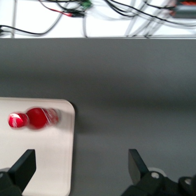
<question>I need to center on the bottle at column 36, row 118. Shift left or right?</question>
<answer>I'd say left.</answer>
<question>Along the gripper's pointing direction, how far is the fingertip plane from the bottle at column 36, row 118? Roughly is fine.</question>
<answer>6 inches or so.</answer>
